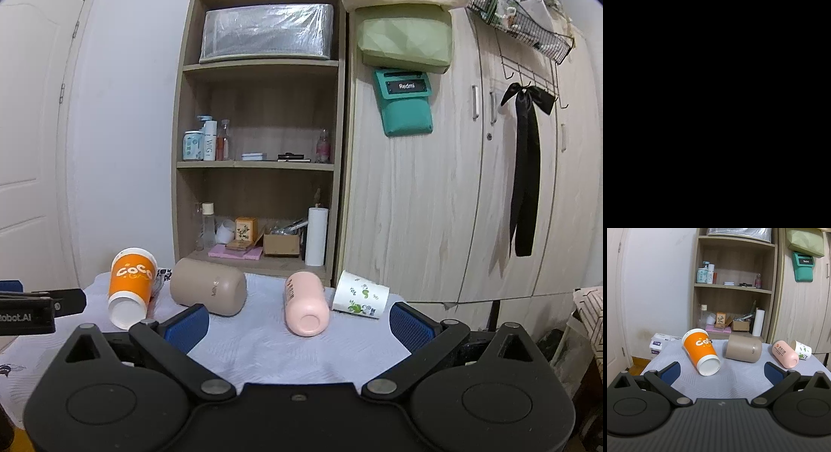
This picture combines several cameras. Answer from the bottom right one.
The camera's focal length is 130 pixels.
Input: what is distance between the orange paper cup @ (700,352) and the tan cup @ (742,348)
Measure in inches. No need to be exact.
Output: 5 inches
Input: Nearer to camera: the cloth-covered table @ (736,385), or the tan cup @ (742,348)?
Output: The cloth-covered table
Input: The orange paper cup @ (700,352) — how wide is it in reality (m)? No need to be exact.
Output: 0.07 meters
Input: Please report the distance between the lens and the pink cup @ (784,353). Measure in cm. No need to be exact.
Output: 37 centimeters
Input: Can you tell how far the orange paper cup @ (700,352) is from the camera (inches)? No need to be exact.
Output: 12 inches
